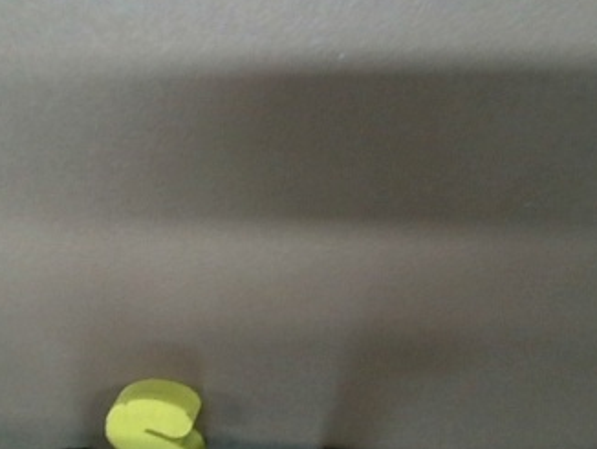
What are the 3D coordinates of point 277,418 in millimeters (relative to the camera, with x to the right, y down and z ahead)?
(-5, 41, 151)

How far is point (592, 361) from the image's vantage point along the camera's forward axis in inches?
5.65

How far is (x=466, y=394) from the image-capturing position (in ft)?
0.483

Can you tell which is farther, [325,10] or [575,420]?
[575,420]

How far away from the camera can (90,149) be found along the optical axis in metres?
0.135

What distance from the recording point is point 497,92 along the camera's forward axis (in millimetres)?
128

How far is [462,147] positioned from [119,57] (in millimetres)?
65

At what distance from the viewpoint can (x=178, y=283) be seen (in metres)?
0.143

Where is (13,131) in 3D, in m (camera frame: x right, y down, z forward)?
(-0.056, -0.018, 0.135)

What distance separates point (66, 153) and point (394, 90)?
0.064 m

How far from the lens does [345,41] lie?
127 millimetres

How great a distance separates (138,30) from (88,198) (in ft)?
0.113

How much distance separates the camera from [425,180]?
13.4 cm

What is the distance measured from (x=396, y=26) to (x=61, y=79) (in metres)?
0.063

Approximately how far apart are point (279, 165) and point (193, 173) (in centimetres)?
1.7

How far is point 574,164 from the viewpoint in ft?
0.432

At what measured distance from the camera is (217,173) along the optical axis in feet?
0.444

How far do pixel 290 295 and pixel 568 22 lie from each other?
0.071 m

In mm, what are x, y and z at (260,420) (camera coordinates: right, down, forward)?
(-8, 42, 152)

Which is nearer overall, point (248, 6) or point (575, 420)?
point (248, 6)
